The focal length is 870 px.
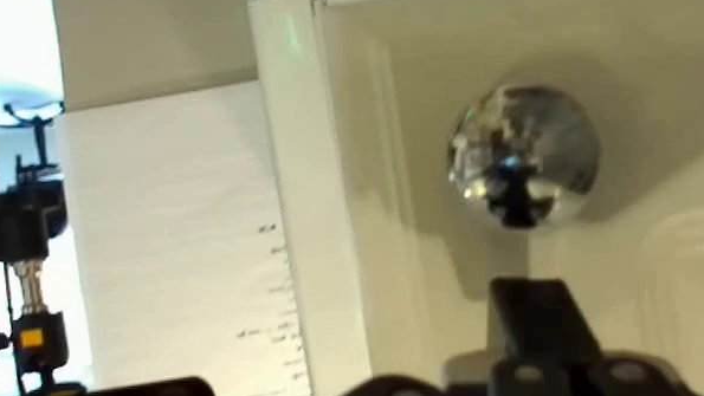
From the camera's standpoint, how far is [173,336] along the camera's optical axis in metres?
1.911

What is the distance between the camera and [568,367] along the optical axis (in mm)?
130

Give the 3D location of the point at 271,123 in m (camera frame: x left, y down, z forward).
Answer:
(0.095, -0.089, 1.043)

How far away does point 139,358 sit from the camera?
1916 mm

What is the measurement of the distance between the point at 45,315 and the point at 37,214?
0.055 metres

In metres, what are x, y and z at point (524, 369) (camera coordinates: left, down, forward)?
(-0.025, 0.025, 0.126)

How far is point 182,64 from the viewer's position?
190.1 cm

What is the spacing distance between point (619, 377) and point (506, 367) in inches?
0.64

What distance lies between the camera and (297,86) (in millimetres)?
1035

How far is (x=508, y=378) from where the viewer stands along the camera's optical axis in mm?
125

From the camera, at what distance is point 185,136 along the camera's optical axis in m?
1.911

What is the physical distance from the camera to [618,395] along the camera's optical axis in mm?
120

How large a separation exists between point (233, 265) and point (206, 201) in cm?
15.2

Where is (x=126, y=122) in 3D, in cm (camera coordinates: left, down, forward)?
(49.3, -16.5, 192.5)

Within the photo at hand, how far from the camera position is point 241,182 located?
190.1 cm
